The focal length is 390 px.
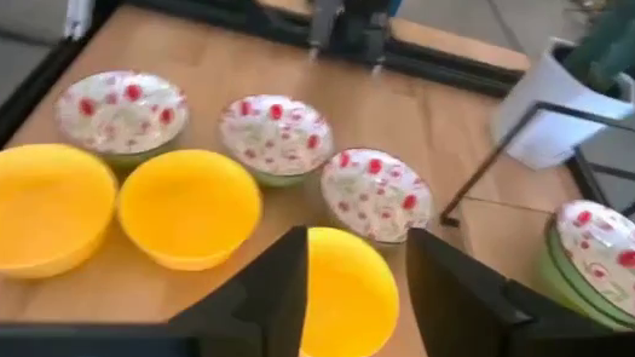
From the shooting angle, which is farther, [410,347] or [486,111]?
[486,111]

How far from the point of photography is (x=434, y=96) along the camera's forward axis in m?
0.72

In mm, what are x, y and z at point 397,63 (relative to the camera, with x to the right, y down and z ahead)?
(151, -216, 735)

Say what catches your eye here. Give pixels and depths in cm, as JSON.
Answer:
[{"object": "yellow bowl", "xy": [347, 295], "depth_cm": 38.7}]

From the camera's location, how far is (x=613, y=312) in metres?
0.33

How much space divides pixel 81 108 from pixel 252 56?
0.31 metres

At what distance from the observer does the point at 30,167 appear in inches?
14.71

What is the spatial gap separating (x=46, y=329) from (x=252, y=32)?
75.0 cm

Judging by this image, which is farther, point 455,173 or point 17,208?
point 455,173

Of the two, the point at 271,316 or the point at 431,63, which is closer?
the point at 271,316

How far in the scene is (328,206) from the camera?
0.44 metres

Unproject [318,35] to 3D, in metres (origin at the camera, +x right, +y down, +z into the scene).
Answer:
(0.002, -0.232, 0.635)

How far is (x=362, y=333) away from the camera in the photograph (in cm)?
35.7

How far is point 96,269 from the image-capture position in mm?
362

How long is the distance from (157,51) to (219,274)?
1.336ft

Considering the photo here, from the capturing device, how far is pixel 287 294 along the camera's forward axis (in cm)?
6.9

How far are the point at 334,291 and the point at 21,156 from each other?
12.97 inches

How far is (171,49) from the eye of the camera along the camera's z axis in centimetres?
63.3
